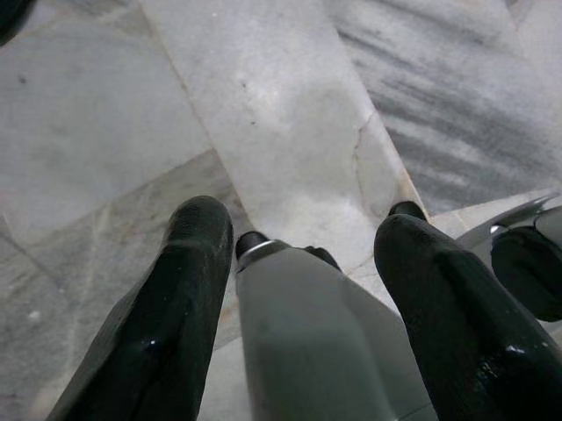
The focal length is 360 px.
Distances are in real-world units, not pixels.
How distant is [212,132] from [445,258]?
58.2 cm

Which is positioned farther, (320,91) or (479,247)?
(320,91)

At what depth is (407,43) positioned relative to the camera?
2.121 feet

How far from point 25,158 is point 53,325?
0.935 ft

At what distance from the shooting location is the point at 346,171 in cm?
63.6

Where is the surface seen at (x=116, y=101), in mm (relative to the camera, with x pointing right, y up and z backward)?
(-283, 185, -602)

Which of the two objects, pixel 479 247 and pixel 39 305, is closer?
pixel 479 247

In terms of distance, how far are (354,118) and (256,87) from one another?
18.1 cm

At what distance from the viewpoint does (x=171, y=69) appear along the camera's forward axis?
0.61 m

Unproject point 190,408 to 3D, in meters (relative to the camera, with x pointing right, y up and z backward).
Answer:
(-0.018, -0.038, -0.068)

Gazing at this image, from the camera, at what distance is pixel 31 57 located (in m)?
0.59

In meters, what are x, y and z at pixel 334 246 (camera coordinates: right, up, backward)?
(0.090, -0.065, -0.634)

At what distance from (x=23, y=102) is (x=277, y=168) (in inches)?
17.27

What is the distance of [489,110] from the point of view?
26.02 inches

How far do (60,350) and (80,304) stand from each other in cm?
8.4

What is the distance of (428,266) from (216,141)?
574mm

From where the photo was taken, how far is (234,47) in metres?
0.62

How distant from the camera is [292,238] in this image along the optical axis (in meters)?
0.63

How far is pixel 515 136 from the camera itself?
2.183 feet

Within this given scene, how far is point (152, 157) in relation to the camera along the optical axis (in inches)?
23.88
